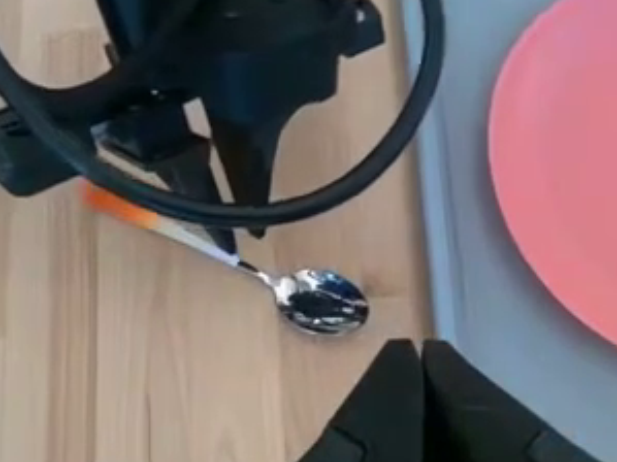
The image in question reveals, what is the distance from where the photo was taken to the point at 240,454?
13.18 inches

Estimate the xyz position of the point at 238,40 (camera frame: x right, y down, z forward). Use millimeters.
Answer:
(-24, -66, 237)

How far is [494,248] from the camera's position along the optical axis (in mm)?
369

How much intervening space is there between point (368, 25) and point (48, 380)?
0.24 m

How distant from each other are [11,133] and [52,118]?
0.02 meters

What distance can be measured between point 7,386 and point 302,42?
0.24 m

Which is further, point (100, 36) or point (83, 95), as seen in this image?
point (100, 36)

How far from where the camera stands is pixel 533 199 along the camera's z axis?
365mm

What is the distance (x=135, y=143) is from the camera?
27.6cm

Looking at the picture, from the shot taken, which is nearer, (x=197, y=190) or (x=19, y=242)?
(x=197, y=190)

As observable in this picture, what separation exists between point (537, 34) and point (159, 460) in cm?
32.1

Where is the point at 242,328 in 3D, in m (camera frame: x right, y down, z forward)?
(-0.034, 0.052, 0.355)

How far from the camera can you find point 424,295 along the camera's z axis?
0.36 m

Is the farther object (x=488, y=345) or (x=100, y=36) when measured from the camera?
(x=100, y=36)

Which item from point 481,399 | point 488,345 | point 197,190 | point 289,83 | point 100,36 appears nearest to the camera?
point 481,399

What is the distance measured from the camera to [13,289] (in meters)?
0.36

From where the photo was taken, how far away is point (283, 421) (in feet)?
1.11

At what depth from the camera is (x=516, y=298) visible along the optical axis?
0.36 meters

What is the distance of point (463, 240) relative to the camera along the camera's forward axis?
37.0 cm

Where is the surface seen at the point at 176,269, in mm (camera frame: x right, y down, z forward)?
(-71, 21, 365)

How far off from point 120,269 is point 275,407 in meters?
0.11

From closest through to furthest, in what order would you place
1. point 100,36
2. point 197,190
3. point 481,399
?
1. point 481,399
2. point 197,190
3. point 100,36

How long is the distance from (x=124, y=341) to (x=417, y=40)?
0.779 feet
